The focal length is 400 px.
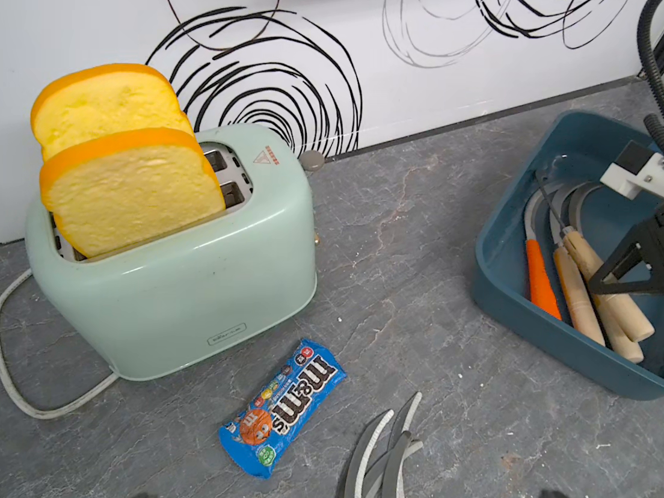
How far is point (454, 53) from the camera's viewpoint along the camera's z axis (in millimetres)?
611

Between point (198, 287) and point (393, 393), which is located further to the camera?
point (393, 393)

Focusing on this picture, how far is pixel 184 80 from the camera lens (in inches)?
19.72

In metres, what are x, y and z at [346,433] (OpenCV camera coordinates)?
(0.014, 0.170, 0.383)

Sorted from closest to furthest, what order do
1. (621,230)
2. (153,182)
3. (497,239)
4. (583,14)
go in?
(153,182) → (497,239) → (621,230) → (583,14)

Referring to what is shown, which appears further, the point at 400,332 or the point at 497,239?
the point at 497,239

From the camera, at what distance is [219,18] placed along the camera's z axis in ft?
1.547

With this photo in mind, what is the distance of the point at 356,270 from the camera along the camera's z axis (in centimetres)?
49.5

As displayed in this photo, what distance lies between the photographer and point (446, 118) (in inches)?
27.04

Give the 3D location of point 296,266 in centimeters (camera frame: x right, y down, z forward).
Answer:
(-3.3, 1.7, 38.7)

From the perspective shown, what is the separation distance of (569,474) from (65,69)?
635mm

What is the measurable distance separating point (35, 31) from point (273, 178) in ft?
0.940

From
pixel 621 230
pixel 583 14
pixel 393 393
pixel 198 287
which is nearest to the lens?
pixel 198 287

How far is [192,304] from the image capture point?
0.339m

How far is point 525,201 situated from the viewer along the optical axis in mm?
548

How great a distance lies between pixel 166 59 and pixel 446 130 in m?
0.429

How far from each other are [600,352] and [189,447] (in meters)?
0.392

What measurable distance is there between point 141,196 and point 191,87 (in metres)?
0.276

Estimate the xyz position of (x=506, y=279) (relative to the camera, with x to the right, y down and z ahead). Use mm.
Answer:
(213, 36, 483)

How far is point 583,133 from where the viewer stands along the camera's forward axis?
0.581 metres

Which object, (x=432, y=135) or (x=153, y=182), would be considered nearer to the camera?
(x=153, y=182)

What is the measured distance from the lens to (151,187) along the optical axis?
27.8 centimetres

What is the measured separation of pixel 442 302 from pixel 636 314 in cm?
19.7
